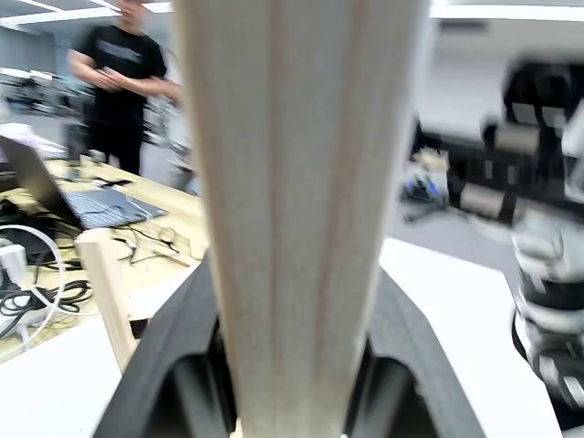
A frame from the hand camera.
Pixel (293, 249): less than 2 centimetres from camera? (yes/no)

No.

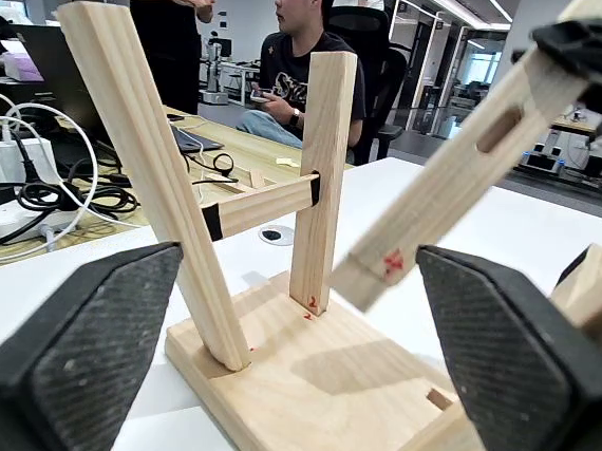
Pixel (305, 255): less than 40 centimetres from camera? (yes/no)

Yes.

